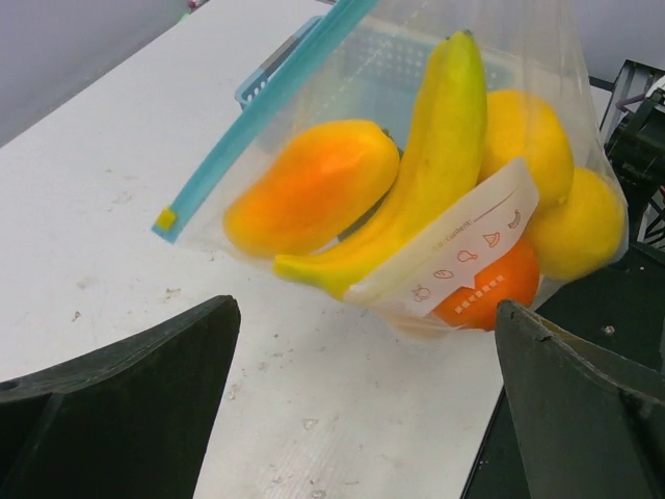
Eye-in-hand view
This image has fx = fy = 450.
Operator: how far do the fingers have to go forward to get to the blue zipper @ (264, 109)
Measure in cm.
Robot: approx. 11.6 cm
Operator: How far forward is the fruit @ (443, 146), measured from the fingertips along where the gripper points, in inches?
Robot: approx. 4.3 in
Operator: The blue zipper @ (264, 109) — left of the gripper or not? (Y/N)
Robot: Y
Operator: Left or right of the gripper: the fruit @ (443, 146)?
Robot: right
